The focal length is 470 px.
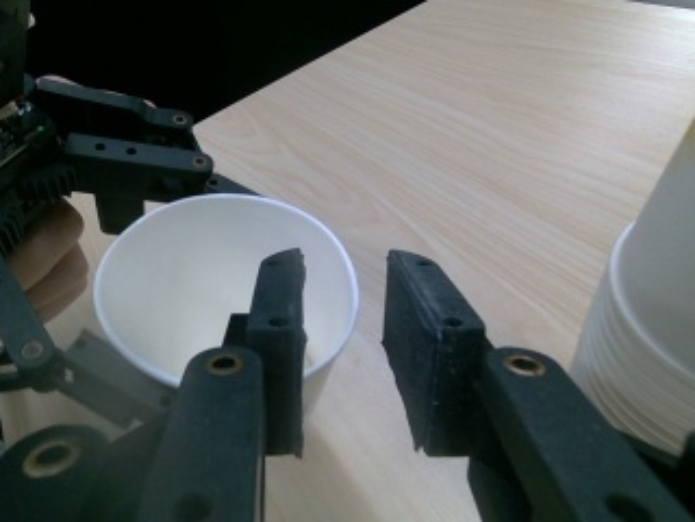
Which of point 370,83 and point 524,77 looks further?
point 370,83

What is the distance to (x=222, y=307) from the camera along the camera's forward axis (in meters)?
0.168

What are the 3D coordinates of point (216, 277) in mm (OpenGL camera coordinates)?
(-46, -6, -162)

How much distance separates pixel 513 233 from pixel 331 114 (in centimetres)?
20.3

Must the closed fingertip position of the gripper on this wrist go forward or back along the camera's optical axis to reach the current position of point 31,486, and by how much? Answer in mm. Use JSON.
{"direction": "back", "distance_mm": 67}

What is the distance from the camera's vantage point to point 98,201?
174 millimetres

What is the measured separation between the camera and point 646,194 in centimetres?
29.0

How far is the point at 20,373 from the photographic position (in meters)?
0.110

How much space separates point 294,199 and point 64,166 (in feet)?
0.664

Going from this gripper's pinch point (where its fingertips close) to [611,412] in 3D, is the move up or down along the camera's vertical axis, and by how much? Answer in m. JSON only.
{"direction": "down", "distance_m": 0.039}

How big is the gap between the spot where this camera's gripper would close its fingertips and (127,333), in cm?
5.7

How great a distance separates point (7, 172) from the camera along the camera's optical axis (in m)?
0.134

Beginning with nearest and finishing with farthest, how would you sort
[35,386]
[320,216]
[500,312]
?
[35,386] → [500,312] → [320,216]

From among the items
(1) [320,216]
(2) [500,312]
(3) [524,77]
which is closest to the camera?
(2) [500,312]

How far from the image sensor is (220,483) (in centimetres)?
4.5

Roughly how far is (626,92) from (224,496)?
407mm

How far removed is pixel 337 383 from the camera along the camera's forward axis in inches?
9.34

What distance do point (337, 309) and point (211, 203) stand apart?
0.055 m

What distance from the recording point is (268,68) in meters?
0.769

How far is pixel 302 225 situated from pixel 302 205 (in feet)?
0.619

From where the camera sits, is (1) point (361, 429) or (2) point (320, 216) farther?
(2) point (320, 216)

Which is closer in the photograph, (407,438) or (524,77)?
(407,438)

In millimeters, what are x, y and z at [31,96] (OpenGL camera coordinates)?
(-109, 57, -153)

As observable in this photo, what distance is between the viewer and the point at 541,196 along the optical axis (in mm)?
303

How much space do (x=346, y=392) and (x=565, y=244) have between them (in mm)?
148

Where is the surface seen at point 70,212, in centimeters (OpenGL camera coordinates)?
(-10.7, 1.9, -17.3)

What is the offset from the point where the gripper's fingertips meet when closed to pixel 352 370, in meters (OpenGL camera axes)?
(0.004, -0.049, -0.128)
